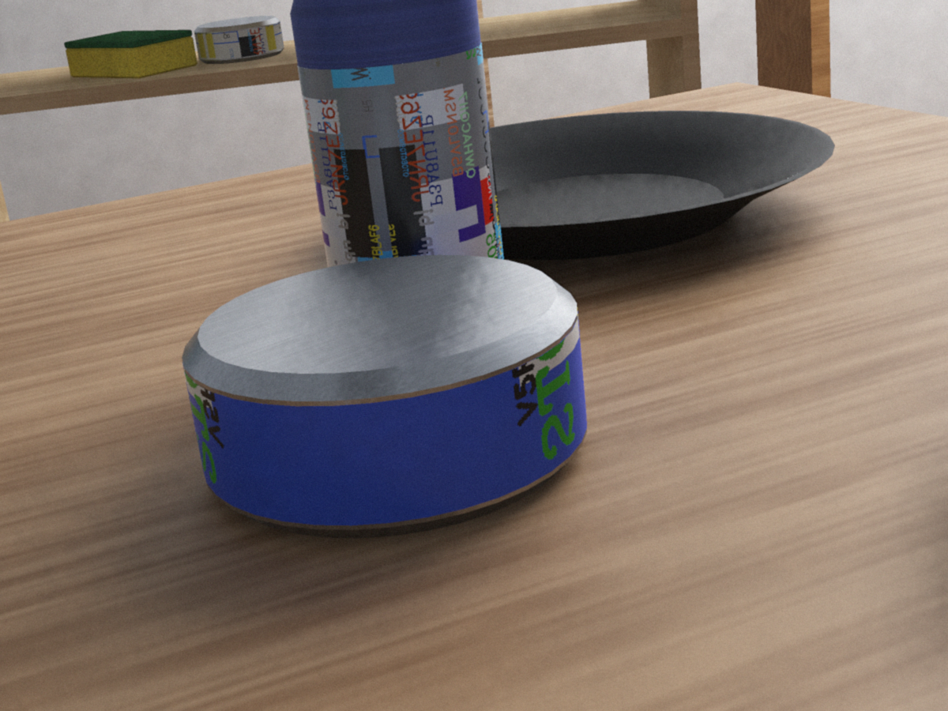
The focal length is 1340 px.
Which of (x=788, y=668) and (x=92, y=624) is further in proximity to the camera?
(x=92, y=624)

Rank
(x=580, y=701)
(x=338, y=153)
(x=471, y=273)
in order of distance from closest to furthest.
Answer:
(x=580, y=701) < (x=471, y=273) < (x=338, y=153)

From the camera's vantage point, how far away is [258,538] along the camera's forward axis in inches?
10.58

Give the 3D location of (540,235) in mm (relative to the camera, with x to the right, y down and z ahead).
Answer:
(20, -36, 407)

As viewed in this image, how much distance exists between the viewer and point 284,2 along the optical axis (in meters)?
2.809

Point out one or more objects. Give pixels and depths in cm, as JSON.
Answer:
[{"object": "plate", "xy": [639, 177], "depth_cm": 50.8}]

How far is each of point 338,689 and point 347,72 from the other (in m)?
0.167

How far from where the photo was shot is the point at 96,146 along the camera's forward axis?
288.8cm

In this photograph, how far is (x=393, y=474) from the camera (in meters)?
0.254

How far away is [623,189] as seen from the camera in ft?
1.619

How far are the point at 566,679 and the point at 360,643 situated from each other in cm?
3.8

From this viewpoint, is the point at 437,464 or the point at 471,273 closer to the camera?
the point at 437,464

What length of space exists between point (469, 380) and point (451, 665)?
57 millimetres

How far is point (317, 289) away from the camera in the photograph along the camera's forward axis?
305 mm

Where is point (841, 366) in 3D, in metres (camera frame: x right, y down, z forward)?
(0.088, 0.003, 0.321)

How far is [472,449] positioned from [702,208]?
0.167 metres

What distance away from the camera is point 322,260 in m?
0.461

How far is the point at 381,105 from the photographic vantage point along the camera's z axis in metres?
0.329
